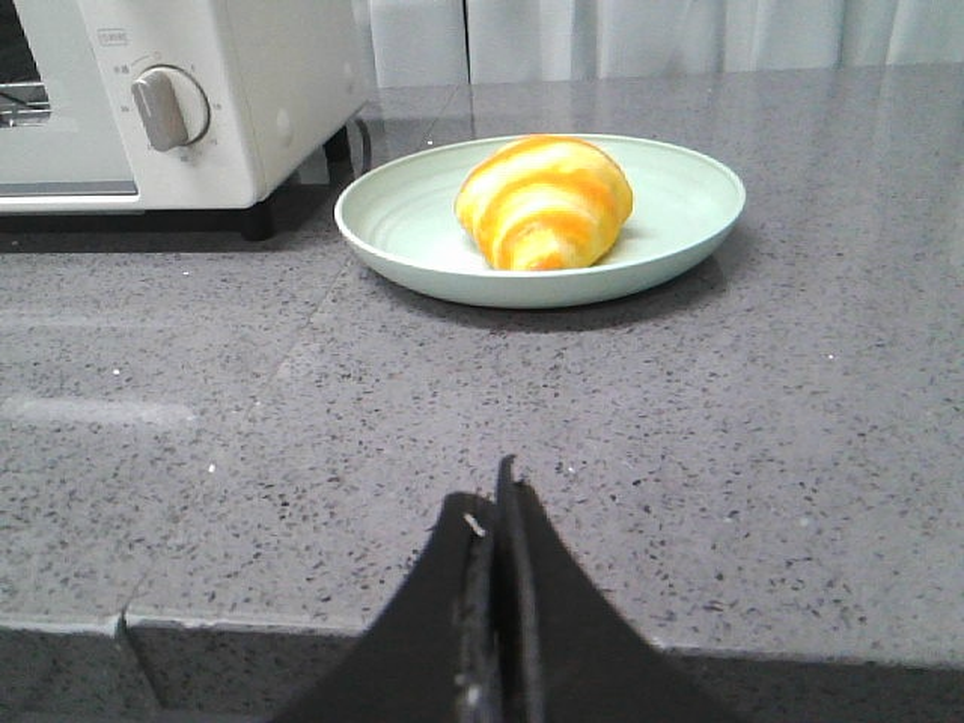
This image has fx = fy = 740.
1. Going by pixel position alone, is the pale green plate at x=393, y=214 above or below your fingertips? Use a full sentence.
In the picture, the pale green plate at x=393, y=214 is above the fingertips.
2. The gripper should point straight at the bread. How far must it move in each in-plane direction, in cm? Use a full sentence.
Aligning the claw with the bread in the gripper's frame takes 2.5 cm to the right and 1.6 cm up.
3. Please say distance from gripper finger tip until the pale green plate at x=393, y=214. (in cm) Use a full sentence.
The distance from the fingertips to the pale green plate is 30.3 cm.
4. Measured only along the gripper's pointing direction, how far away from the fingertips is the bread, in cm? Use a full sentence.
Measured along the approach axis, the fingertips are short of the bread by 22.1 cm.
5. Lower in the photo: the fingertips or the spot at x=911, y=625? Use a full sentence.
The spot at x=911, y=625 is lower in the photo.
